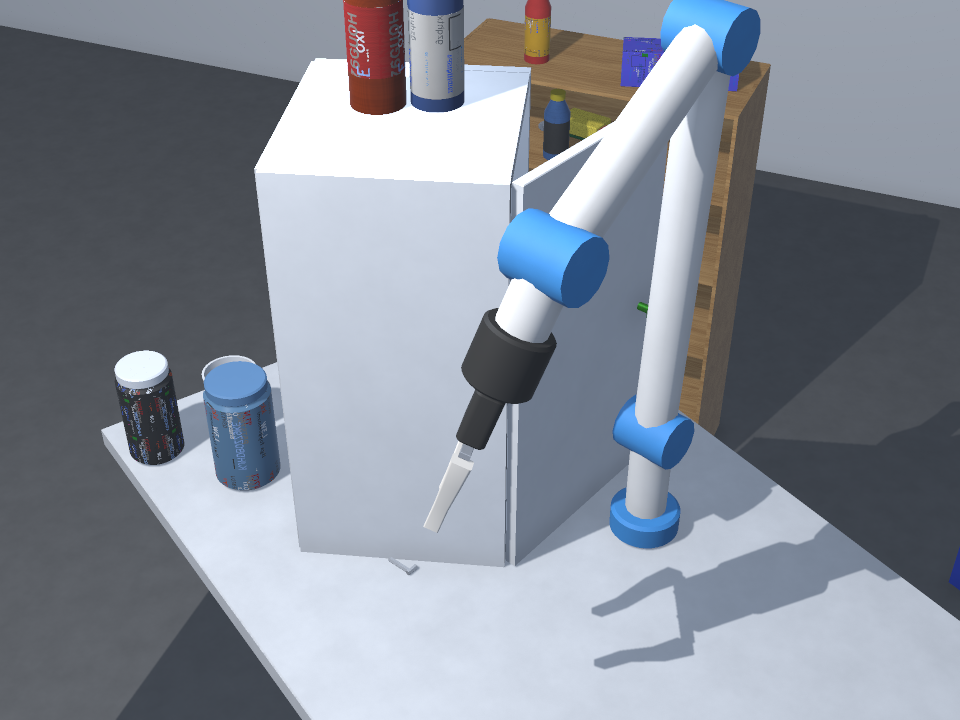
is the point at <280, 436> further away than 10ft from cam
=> no
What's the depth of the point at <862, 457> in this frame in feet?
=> 10ft
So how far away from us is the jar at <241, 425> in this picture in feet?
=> 5ft
